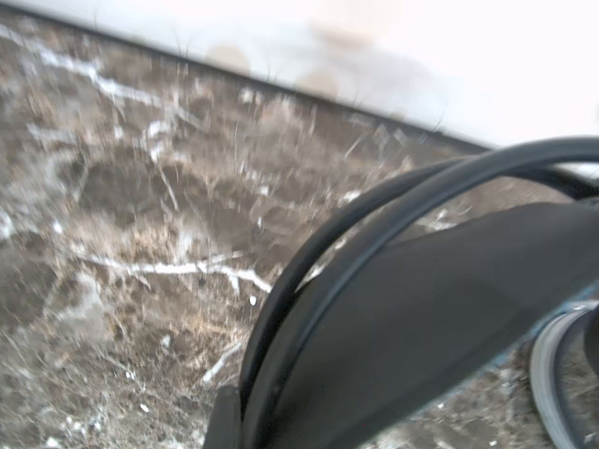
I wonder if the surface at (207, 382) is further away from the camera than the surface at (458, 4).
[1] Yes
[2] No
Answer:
2
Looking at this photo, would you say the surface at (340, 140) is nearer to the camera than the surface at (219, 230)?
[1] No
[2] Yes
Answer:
1
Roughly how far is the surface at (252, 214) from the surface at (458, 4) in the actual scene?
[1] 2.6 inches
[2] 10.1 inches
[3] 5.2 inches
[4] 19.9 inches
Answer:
2
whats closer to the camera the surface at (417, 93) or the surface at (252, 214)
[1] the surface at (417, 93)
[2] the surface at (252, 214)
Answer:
2
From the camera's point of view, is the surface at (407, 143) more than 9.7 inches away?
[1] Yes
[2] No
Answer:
1
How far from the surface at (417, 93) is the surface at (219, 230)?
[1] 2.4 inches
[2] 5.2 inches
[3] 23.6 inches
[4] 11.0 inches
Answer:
4
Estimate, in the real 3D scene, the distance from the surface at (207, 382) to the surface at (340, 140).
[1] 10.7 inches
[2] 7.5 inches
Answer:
1
